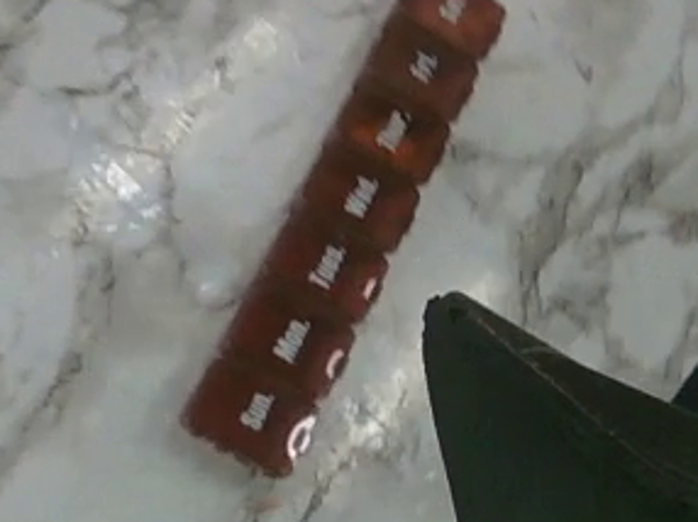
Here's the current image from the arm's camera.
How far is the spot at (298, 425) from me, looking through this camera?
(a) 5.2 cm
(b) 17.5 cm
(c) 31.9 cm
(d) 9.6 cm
c
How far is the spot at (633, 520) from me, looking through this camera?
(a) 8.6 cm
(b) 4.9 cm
a
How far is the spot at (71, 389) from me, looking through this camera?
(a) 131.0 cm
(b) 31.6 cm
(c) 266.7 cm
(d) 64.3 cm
b
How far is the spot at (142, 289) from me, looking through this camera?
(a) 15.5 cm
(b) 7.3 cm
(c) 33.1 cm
c
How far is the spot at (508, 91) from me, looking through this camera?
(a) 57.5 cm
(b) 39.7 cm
b
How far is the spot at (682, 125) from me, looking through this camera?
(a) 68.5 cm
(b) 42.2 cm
b
